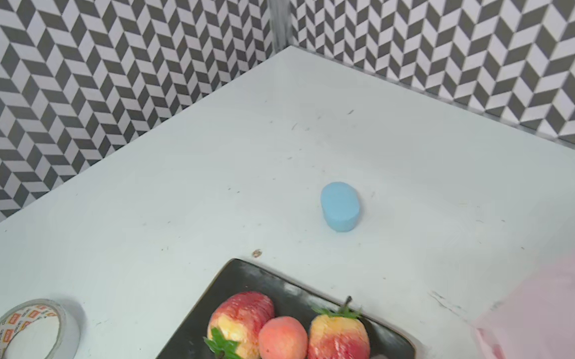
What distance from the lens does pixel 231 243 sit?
389 mm

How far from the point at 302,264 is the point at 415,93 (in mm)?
361

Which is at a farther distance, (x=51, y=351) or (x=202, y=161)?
(x=202, y=161)

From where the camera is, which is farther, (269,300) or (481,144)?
(481,144)

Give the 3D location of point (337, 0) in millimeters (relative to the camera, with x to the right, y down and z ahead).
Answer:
(78, -277, 628)

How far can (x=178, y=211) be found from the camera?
42.9 cm

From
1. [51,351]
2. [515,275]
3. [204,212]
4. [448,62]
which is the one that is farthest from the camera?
[448,62]

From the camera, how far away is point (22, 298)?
1.132ft

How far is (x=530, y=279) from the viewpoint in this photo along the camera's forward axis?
0.34 metres

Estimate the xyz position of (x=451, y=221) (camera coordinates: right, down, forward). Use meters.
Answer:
(0.180, 0.047, 0.400)

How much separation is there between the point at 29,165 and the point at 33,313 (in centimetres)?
26.1

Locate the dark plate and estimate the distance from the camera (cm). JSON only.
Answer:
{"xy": [274, 281], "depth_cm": 34.1}

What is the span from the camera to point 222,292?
13.24 inches

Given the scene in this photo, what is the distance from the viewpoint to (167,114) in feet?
2.10

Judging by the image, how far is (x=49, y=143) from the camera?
501mm

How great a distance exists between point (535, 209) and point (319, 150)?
25.7 cm

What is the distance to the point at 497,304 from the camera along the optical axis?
0.33 meters

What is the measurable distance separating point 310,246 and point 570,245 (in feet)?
0.85
